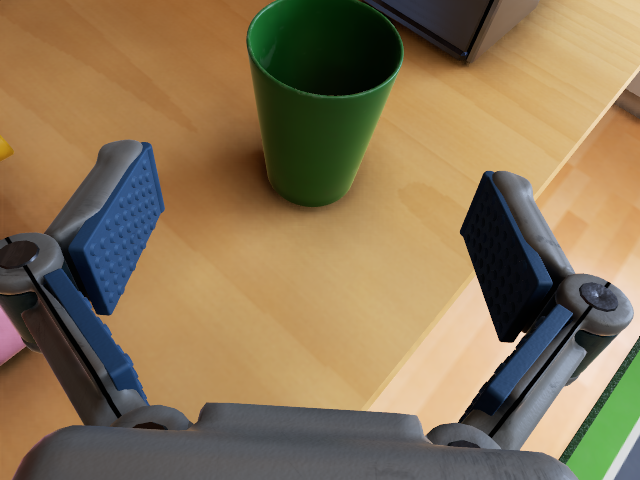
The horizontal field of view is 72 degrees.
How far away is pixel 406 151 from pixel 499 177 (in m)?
0.190

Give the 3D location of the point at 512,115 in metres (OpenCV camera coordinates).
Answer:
(0.147, -0.095, 0.335)

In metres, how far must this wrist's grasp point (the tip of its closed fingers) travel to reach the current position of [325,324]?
0.125

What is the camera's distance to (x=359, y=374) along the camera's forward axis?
0.232 m

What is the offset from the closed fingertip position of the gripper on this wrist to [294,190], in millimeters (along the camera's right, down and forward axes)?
(-14, -14, 127)

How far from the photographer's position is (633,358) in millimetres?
1036

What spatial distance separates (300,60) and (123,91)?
14.2 centimetres

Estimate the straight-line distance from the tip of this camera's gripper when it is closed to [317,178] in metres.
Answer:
0.112

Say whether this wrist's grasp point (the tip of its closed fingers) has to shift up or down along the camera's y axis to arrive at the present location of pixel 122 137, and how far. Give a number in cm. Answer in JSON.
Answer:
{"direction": "up", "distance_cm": 5.2}

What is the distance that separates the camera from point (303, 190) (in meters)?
0.259

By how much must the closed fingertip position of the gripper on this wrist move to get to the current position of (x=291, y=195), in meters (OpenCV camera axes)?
(-0.017, -0.011, 0.134)

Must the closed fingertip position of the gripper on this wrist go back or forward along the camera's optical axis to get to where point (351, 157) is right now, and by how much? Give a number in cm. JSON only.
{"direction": "forward", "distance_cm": 10.2}

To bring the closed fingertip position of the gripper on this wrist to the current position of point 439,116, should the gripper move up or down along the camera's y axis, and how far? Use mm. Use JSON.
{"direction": "up", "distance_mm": 76}

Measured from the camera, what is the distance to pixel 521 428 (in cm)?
8.0

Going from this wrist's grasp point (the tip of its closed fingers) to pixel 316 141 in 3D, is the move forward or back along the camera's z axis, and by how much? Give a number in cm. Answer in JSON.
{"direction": "forward", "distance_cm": 7.9}

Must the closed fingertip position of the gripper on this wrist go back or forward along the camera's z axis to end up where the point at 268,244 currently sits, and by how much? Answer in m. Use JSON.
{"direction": "forward", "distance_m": 0.128}

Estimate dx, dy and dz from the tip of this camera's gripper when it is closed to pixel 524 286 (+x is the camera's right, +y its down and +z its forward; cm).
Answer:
(4.8, 2.7, -3.4)

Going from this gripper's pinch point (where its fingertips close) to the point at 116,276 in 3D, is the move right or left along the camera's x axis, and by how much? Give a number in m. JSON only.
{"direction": "left", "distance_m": 0.050}

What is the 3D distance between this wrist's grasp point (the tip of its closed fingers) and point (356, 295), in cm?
12.9

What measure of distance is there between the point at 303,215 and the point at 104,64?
0.629 ft
